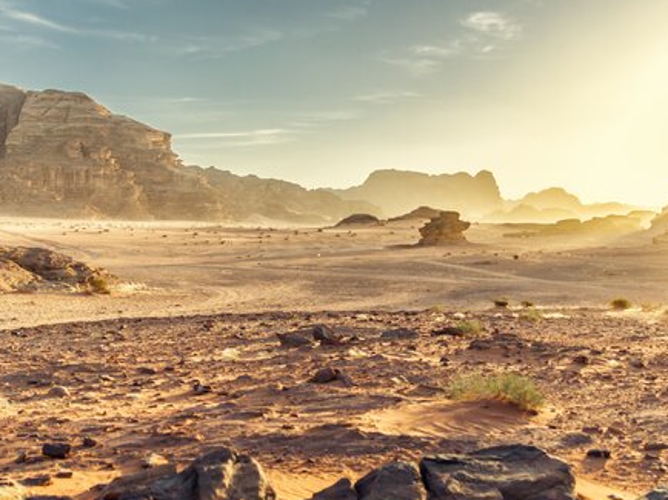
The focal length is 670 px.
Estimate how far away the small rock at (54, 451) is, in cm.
675.2
